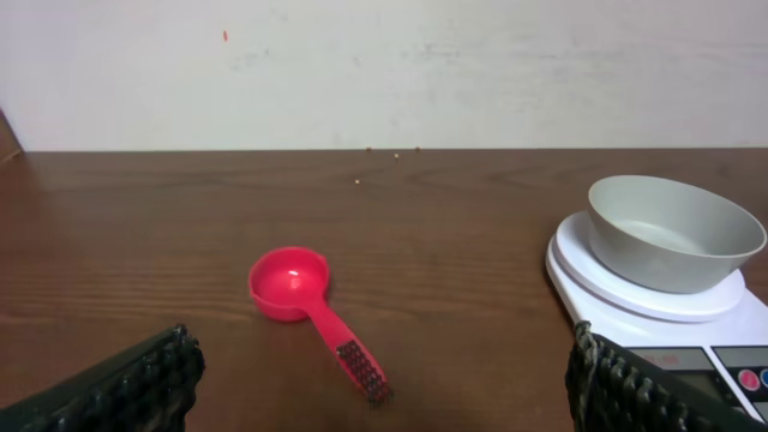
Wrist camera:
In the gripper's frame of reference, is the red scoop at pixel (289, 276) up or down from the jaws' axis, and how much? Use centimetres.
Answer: 12.7 centimetres down.
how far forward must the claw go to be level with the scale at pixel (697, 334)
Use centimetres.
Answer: 14.2 centimetres.
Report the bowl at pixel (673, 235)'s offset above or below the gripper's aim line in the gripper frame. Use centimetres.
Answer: 9.5 centimetres down.
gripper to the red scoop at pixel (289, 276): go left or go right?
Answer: Left.
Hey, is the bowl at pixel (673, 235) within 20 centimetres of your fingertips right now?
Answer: No.
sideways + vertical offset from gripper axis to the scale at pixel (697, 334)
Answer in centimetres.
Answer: 22.5 centimetres to the right; 12.7 centimetres down.
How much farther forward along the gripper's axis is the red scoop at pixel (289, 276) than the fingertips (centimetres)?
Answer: 21.5 centimetres.
